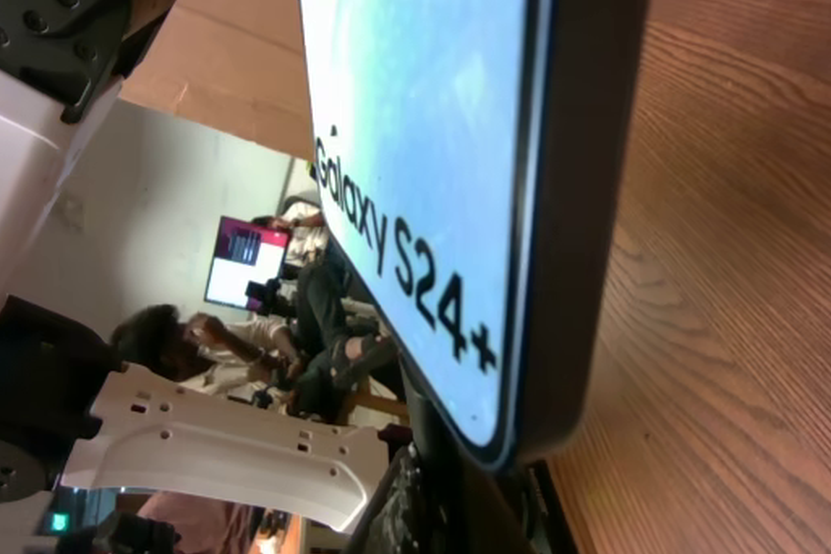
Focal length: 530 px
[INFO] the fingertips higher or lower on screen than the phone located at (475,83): Lower.
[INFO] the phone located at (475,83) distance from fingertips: 75 mm.
